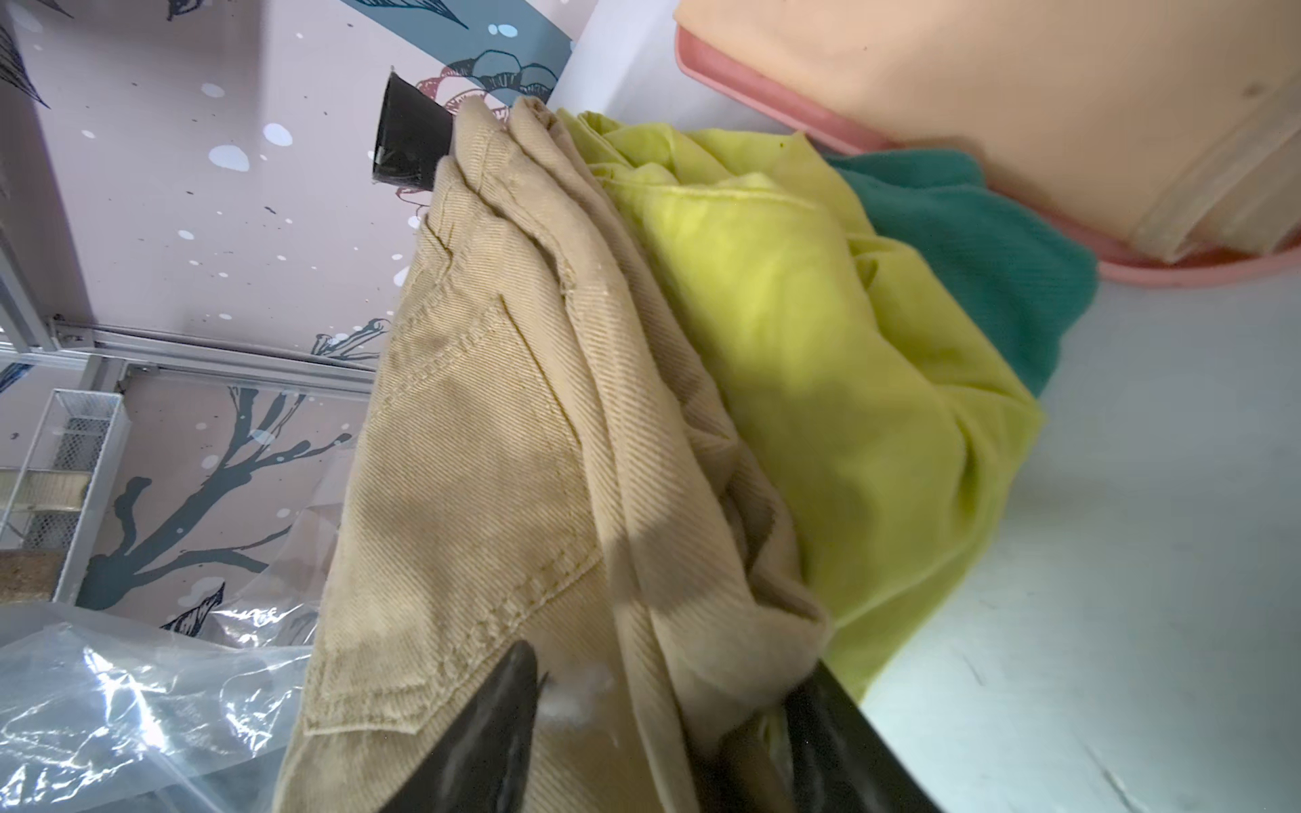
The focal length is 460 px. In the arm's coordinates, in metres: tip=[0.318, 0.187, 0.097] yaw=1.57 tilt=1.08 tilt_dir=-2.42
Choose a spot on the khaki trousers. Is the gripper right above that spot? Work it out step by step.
Khaki trousers: at (562, 509)
Going straight down, the gripper lands at: (865, 616)
Error right in the picture ≈ -0.044 m
Error up in the picture ≈ 0.030 m
Picture right, in the arm's axes = (cos(yaw), sin(yaw)) = (cos(1.57), sin(1.57)) = (0.001, 1.000)
Picture up, in the arm's axes = (-sin(yaw), cos(yaw)) = (-1.000, 0.001)
Move = error right × picture right + error up × picture up = -0.044 × (0.001, 1.000) + 0.030 × (-1.000, 0.001) = (-0.030, -0.044) m
Target = tip + move = (0.318, 0.187) + (-0.030, -0.044) = (0.288, 0.143) m
Length of the move = √((-0.030)² + (-0.044)²) = 0.053 m
Lined up (within 0.02 m)? 0.053 ≥ 0.02, so no
